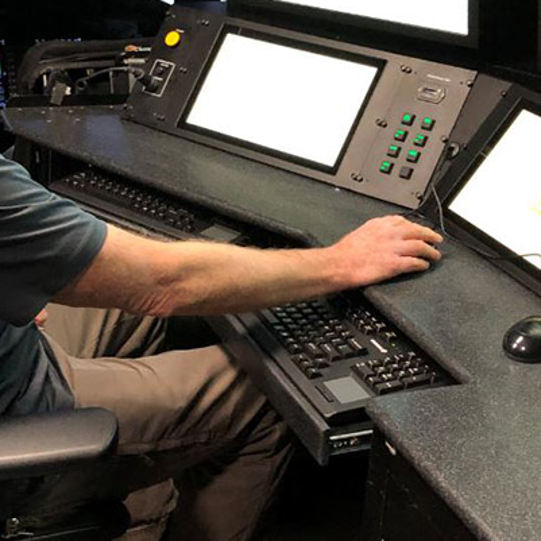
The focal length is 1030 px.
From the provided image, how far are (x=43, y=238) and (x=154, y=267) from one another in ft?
0.57

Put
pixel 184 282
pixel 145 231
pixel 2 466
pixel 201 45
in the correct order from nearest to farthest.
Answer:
pixel 2 466 → pixel 184 282 → pixel 145 231 → pixel 201 45

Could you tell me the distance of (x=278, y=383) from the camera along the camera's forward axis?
1337 millimetres

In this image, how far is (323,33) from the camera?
1928 mm

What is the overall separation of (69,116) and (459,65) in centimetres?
86

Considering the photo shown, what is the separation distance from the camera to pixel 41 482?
1.32 meters

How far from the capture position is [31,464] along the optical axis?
44.6 inches

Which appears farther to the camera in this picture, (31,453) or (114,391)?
(114,391)

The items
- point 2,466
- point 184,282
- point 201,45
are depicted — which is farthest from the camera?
point 201,45

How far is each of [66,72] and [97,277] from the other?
1143mm

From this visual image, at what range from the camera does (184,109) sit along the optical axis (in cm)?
204

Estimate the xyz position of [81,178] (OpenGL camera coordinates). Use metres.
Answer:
(-0.37, 0.18, -1.98)

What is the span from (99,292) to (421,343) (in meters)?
0.42

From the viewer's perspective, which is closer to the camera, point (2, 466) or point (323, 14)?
point (2, 466)

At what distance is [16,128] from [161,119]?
308mm

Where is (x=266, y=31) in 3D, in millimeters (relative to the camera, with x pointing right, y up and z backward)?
(-8, 465, -1987)

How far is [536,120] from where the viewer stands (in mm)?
1557

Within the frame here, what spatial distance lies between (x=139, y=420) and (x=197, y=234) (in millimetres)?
378

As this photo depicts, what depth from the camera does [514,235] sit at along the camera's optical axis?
152 cm

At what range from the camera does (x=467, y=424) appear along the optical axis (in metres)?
1.16

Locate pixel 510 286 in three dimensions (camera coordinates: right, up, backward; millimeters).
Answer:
(340, -22, -1489)

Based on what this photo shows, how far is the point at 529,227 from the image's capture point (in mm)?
1504

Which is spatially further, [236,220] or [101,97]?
[101,97]
